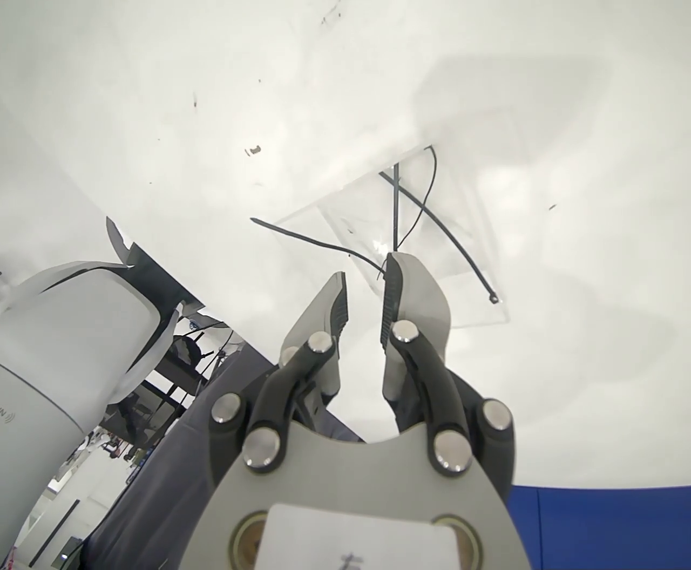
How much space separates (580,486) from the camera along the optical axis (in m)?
0.269

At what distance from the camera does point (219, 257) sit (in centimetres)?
22.0

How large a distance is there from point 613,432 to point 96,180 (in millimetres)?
496

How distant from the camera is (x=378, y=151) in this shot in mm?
127

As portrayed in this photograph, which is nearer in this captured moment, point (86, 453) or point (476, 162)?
point (476, 162)

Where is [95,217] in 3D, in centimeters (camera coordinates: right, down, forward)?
(-151.2, -32.9, 141.5)

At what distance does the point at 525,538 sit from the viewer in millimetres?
341

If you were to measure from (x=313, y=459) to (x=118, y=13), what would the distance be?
0.768 ft

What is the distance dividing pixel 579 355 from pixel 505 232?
10.6 cm

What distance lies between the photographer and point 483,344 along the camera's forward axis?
183 millimetres

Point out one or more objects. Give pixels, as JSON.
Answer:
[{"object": "clear sheet", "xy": [346, 215]}, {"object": "thick tie", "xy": [451, 234]}, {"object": "curved tie", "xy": [313, 241]}]

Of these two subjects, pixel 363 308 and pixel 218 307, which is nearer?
pixel 363 308

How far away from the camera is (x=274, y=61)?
11.8 cm

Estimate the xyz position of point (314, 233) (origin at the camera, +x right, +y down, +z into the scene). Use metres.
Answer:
(-0.024, -0.026, 0.171)

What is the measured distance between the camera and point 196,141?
0.158m

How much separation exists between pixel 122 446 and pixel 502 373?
663.2cm

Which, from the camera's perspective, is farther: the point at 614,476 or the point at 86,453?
the point at 86,453

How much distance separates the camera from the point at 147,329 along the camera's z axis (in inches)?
16.74
